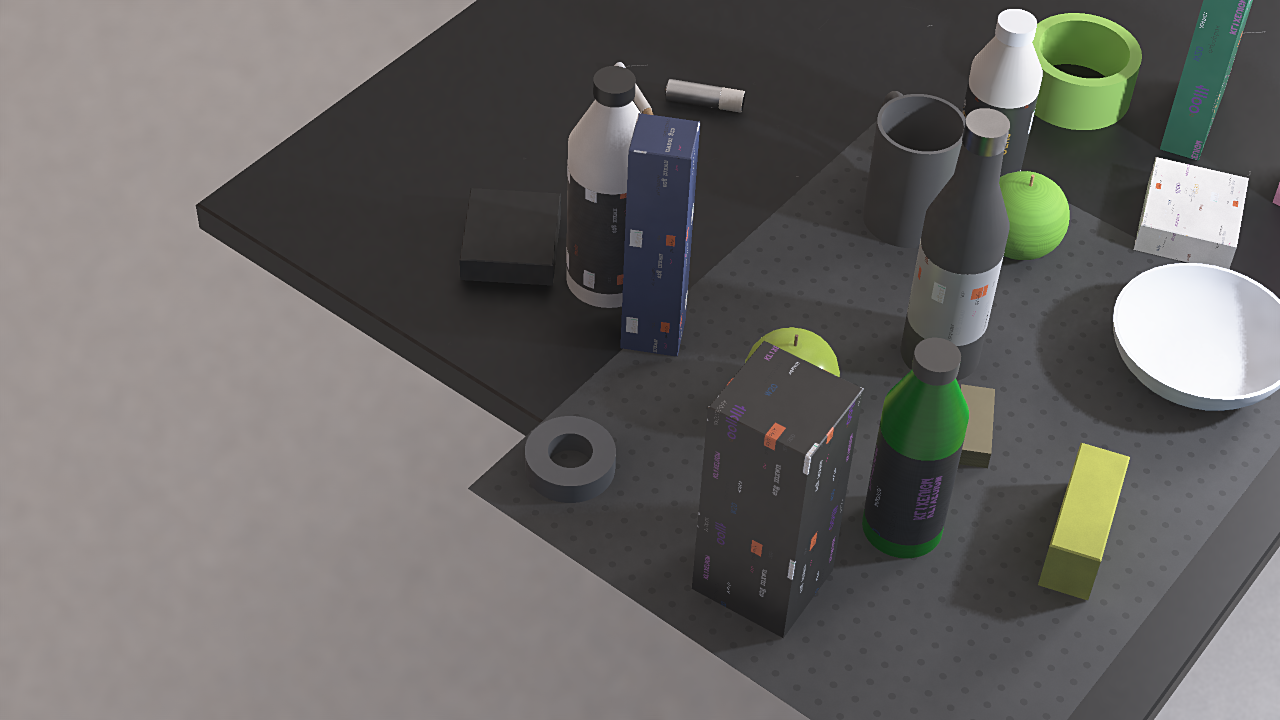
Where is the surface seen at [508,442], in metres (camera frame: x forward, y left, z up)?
(2.554, 0.160, -0.100)

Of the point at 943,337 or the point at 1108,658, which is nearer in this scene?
the point at 1108,658

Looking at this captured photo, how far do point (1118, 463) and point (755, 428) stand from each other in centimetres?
32.0

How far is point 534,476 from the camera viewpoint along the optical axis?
1481mm

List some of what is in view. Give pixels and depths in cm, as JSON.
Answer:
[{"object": "bottle", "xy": [962, 247], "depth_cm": 147.0}]

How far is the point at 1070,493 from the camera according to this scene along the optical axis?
144.5cm

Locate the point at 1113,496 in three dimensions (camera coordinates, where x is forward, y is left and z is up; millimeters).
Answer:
(1445, -325, -94)

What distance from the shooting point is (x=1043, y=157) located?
174.5 cm

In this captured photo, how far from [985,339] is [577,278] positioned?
31.4cm

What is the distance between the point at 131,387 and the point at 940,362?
1.494 metres

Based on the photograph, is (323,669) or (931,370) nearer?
(931,370)

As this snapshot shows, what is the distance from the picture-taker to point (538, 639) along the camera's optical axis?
2.364 meters

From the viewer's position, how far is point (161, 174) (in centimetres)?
284.9

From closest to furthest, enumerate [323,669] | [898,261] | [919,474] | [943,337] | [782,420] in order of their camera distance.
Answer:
[782,420], [919,474], [943,337], [898,261], [323,669]

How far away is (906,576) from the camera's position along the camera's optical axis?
145.1cm

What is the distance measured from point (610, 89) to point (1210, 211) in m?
0.513

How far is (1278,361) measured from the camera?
157.1 cm

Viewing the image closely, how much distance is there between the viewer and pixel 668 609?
1426 mm
